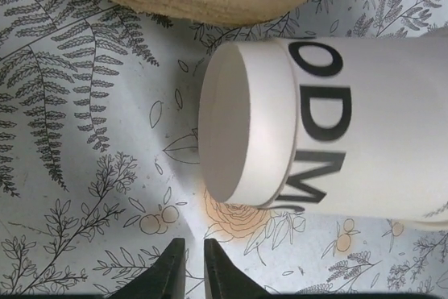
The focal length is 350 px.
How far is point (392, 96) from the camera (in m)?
0.113
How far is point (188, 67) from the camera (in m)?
0.161
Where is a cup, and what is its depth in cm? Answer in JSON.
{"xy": [373, 129], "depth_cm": 11.2}
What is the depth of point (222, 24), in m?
0.115
